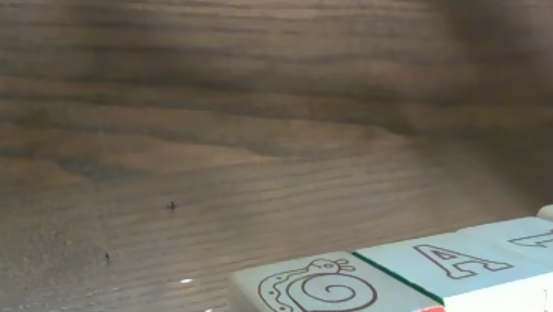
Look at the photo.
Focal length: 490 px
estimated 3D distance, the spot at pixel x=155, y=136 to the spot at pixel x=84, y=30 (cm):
6.0
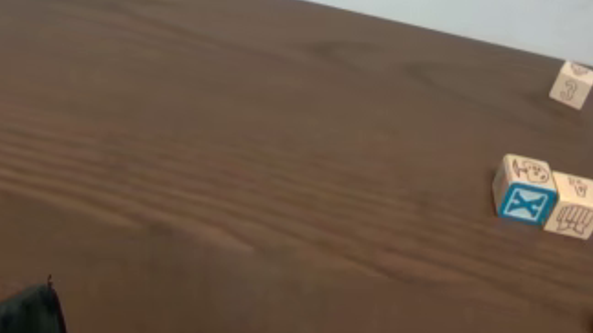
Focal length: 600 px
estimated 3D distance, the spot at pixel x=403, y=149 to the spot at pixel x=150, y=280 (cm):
20.2
